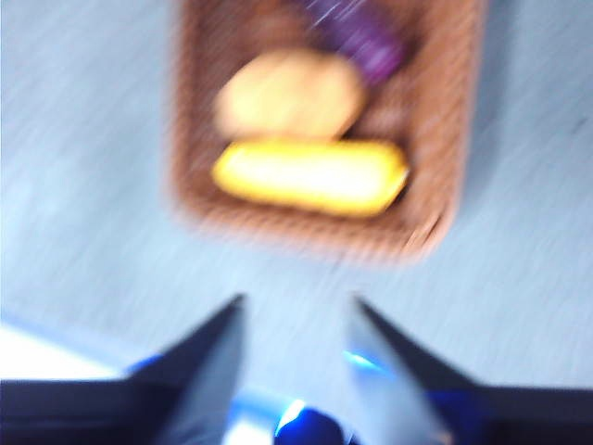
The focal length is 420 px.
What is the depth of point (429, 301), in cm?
30.5
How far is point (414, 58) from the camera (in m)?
0.29
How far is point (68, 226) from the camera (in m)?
0.41
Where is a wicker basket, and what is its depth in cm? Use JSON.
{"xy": [421, 110], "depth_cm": 29.2}
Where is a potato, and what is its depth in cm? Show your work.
Position in the image: (291, 93)
Edge pixels: (289, 136), (290, 49)
Size in the image = √((290 − 289)² + (136 − 49)²) = 87 px
Actual size ≈ 5.5 cm
Distance from the camera = focal length × actual size ÷ size in the image = 420 × 5.5 ÷ 87 = 26.6 cm
